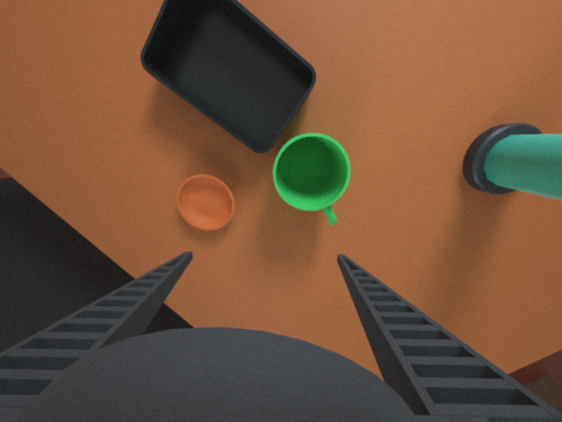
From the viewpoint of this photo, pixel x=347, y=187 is 317 millimetres away.
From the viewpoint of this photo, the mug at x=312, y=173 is 307 millimetres away.
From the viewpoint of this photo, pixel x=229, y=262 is 359 millimetres away.
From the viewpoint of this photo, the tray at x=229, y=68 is 270 millimetres away.
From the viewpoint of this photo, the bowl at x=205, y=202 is 324 millimetres away.
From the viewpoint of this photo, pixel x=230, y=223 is 337 millimetres away.
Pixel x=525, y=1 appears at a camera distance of 247 millimetres.
